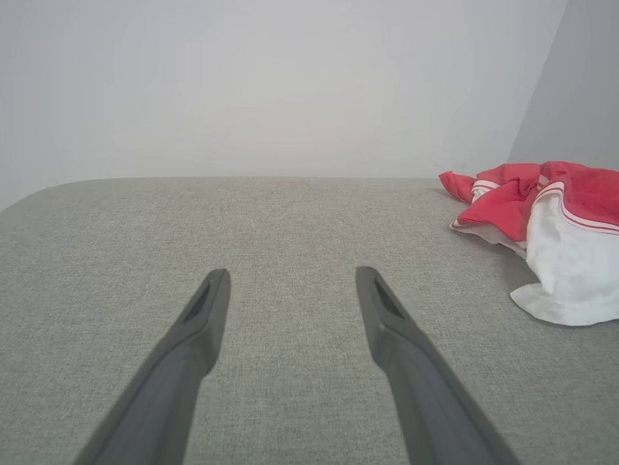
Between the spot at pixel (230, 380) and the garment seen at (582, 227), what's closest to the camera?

spot at pixel (230, 380)

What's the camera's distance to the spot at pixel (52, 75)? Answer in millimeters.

526

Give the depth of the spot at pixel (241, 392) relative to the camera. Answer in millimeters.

202

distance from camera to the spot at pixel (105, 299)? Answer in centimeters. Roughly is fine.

25

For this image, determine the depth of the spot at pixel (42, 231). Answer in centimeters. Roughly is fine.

34

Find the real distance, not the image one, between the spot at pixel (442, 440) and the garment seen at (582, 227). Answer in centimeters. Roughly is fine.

30

